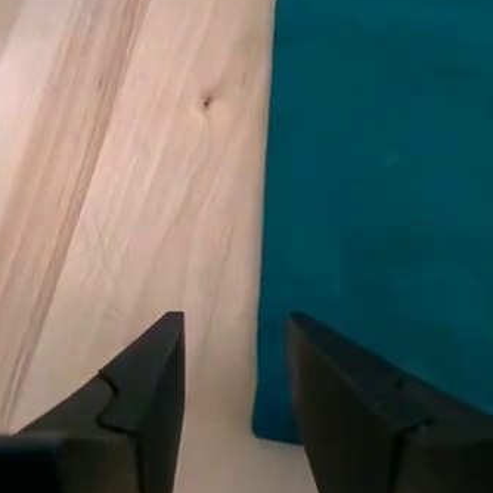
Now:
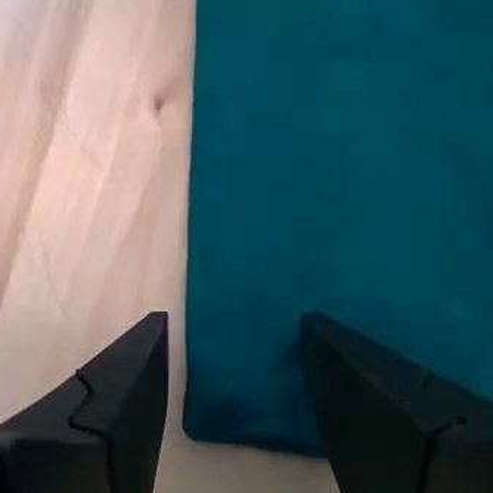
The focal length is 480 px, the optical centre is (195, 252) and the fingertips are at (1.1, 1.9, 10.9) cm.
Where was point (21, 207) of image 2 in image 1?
[78, 189]
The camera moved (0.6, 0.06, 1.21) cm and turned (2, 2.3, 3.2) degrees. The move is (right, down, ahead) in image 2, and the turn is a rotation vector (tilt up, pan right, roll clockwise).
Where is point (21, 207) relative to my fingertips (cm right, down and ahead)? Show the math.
Match in image 1: (78, 189)
Lens distortion: small
With the camera's turn undone = (78, 189) rotated by (-2, -2.3, -3.2) degrees = (55, 213)
Parallax in x = 55 − 21 = 34 px
Pixels from centre = 55 − 195 = -140 px
Depth = (focal length × move right − pixels from centre × move ahead) ÷ parallax = (480 × 0.6 − (-140) × 1.21) ÷ 34 = (288 − (-169.4)) ÷ 34 = 457.4 ÷ 34 = 13.5 cm
Right of the camera = (x − centre x) × depth ÷ focal length = (21 − 195) × 13.5 ÷ 480 = -4.9 cm
Down from the camera = (y − centre y) × depth ÷ focal length = (207 − 252) × 13.5 ÷ 480 = -1.3 cm
Offset = (right, down, depth) − fingertips = (-4.9, -1.3, 13.5) − (1.1, 1.9, 10.9) = (-6.0, -3.2, 2.6) cm
Between the fingers? no
